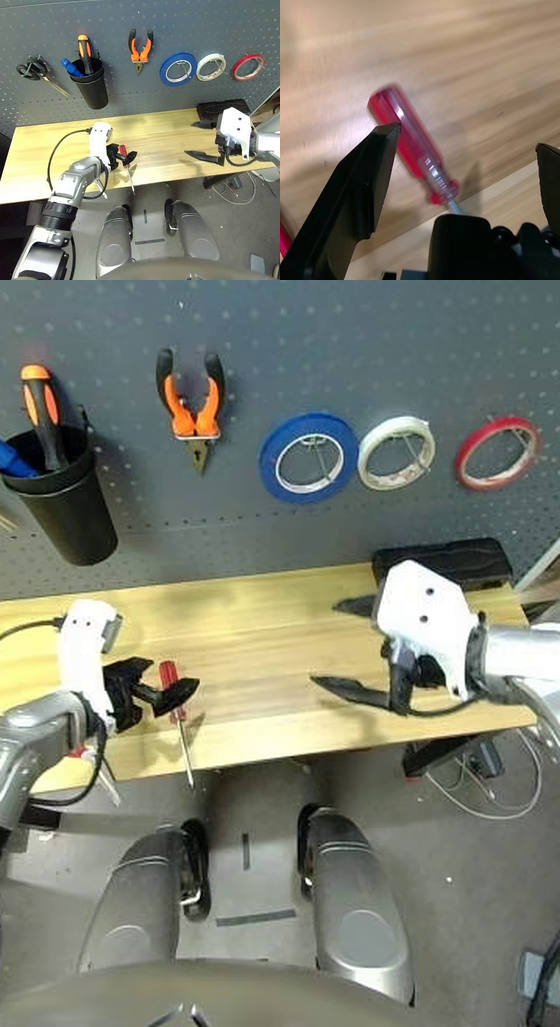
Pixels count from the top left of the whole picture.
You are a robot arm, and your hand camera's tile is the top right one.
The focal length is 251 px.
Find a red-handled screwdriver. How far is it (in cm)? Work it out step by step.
Position in the image: (415, 147)
Endpoints: (379, 90), (451, 200)
Span in pixels = sqrt((451 - 379)^2 + (200 - 90)^2) = 131 px
Actual span: about 8.6 cm
Distance = focal length * actual span / span in pixels = 251 * 8.6 / 131 = 16.5 cm
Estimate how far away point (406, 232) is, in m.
0.164
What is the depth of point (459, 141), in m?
0.186
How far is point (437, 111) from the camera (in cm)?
18.6
